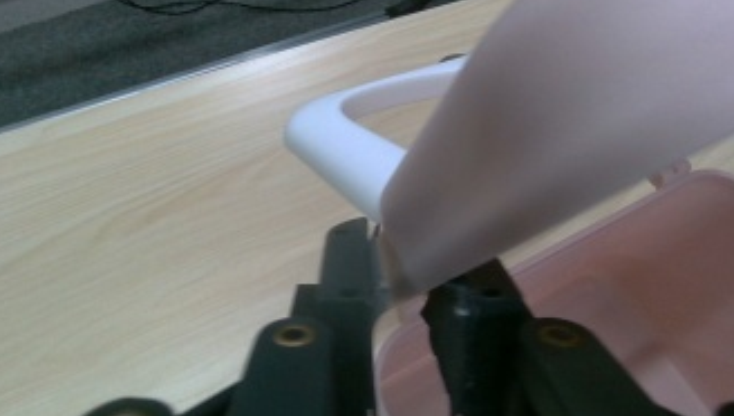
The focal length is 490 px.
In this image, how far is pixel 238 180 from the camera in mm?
355

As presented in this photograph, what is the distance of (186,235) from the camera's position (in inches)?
12.91

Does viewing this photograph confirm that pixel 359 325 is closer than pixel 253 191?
Yes

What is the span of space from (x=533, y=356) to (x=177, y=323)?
275 millimetres

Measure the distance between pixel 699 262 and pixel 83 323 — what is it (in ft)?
1.230

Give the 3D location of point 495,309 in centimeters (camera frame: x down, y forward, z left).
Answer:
(1.7, 8.0, -2.1)

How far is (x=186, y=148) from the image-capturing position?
1.190 ft

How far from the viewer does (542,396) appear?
6.4cm

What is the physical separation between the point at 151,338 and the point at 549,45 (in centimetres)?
29.6

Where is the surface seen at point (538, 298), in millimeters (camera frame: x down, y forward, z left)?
(63, 334, -117)

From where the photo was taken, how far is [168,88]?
1.277ft

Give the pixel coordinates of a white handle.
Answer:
(356, 148)

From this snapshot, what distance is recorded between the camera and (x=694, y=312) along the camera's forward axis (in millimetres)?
304

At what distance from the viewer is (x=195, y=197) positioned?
0.343 m

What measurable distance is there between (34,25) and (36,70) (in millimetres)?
152

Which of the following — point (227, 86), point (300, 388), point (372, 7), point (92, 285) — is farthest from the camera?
point (372, 7)

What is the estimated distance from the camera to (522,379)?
73 mm

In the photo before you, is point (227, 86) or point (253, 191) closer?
point (253, 191)
